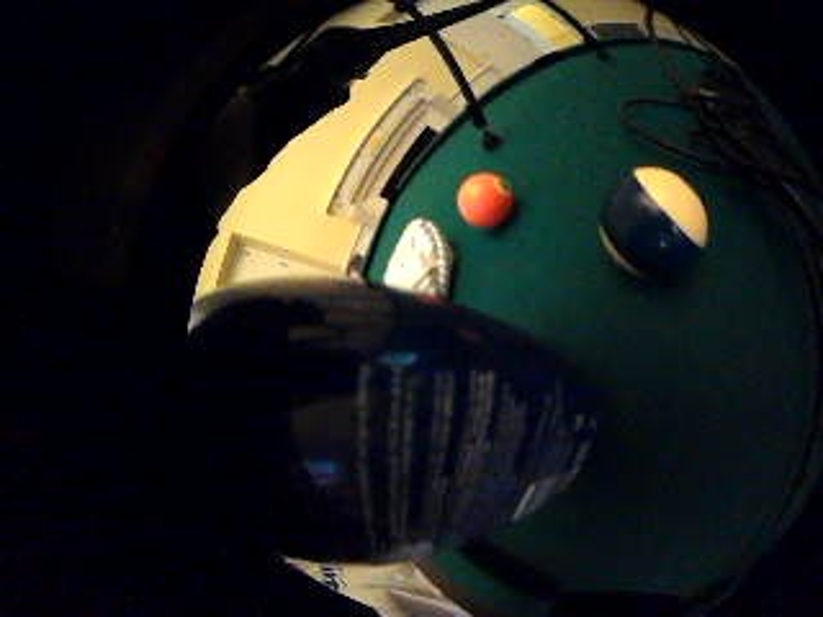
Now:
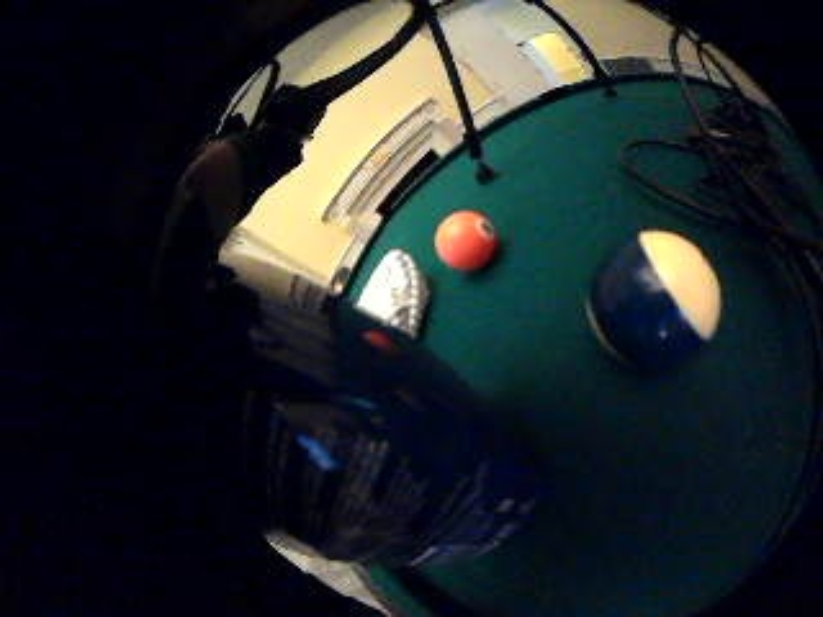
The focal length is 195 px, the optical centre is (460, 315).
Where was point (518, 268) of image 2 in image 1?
[536, 218]
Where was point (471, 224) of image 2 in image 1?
[490, 184]
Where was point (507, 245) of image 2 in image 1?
[522, 200]
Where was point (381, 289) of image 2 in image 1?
[408, 255]
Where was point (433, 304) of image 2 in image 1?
[458, 263]
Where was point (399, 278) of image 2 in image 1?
[425, 243]
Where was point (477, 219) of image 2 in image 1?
[493, 179]
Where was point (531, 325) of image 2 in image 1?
[555, 264]
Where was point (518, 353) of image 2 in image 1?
[546, 289]
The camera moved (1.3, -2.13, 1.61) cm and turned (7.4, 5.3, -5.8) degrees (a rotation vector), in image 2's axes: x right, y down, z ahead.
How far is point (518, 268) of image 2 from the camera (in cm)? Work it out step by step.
Same point in image 1: (536, 218)
Lens distortion: too large to triangulate
Depth ≈ 16.4 cm
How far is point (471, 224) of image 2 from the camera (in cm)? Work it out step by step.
Same point in image 1: (490, 184)
Lens distortion: too large to triangulate
Depth ≈ 15.8 cm
